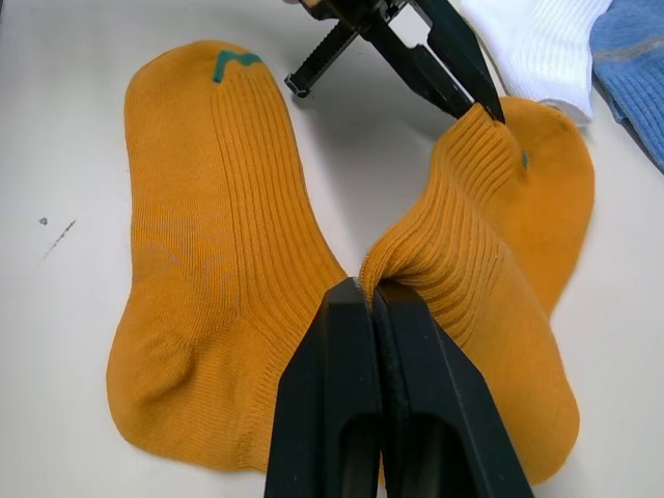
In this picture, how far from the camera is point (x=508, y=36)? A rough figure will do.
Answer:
About 0.22 meters.
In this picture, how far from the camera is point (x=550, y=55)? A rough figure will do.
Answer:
About 0.21 meters.
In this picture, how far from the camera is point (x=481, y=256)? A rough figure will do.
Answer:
About 0.12 meters.
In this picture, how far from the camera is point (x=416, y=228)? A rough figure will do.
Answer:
About 0.11 meters.
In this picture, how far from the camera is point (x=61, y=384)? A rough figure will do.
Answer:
About 0.14 meters.
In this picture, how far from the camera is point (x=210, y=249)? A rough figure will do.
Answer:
About 0.16 meters.
